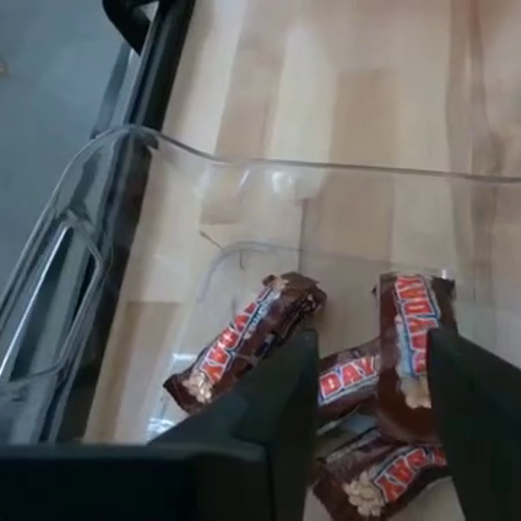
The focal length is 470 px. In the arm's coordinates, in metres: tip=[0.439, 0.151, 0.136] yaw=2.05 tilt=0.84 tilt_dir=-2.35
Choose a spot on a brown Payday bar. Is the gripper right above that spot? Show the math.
Brown Payday bar: at (290, 298)
Spot straight below the gripper: (445, 419)
Offset right in the image ≈ -0.068 m
Offset up in the image ≈ 0.058 m
Image right, in the arm's axes = (cos(yaw), sin(yaw)) = (cos(2.05), sin(2.05)) = (-0.461, 0.887)
Image up, in the arm's axes = (-sin(yaw), cos(yaw)) = (-0.887, -0.461)
Move = offset right × image right + offset up × image up = -0.068 × (-0.461, 0.887) + 0.058 × (-0.887, -0.461) = (-0.020, -0.087) m
Target = tip + move = (0.439, 0.151) + (-0.020, -0.087) = (0.419, 0.064) m
Length of the move = √((-0.020)² + (-0.087)²) = 0.089 m
Lined up (within 0.02 m)? 0.089 ≥ 0.02, so no
